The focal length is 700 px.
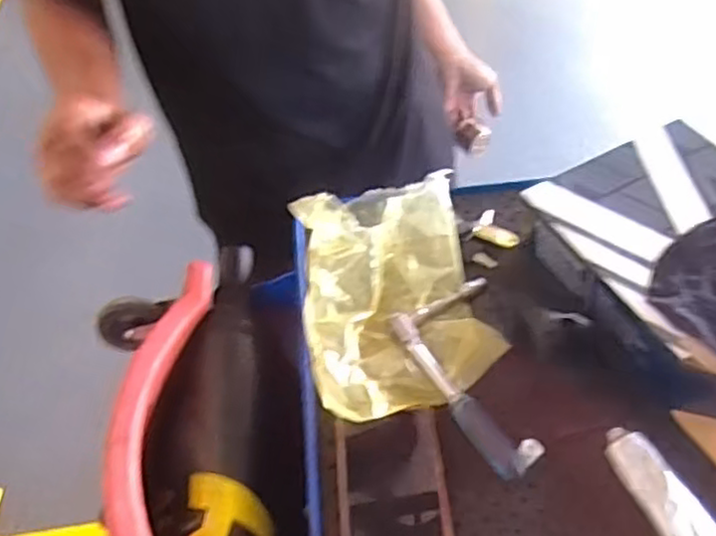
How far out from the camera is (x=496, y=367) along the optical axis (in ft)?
1.959

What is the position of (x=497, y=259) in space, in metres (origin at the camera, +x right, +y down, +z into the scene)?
(0.139, -0.009, 0.690)

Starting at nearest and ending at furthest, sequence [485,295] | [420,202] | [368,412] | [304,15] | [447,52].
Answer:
[368,412] < [485,295] < [420,202] < [304,15] < [447,52]

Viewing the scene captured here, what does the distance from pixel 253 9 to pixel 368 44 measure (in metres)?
0.134

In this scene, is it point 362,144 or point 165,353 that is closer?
point 165,353

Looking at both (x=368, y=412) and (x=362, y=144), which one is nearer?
(x=368, y=412)

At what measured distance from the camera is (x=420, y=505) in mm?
521

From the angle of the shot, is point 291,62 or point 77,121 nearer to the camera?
point 77,121

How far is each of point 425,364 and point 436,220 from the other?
16.7 centimetres

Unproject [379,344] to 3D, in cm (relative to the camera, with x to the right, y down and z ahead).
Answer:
(2.0, 6.9, 62.7)

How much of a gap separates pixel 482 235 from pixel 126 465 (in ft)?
1.300

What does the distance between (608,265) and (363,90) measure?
391 mm

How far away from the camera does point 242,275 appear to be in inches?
30.38

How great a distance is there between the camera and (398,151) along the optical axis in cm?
92.3

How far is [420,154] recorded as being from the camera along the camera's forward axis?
0.961 meters

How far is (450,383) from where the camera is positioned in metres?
0.593

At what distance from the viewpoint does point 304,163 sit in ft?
2.849

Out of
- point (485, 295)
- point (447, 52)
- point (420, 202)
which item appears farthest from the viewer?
point (447, 52)

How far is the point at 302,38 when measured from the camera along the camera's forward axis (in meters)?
0.818

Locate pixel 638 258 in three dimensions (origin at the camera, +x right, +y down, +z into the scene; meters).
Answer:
(0.235, -0.008, 0.569)

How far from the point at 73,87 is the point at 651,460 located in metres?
0.667

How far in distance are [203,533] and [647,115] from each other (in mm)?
1338

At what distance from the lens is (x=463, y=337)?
0.614 m
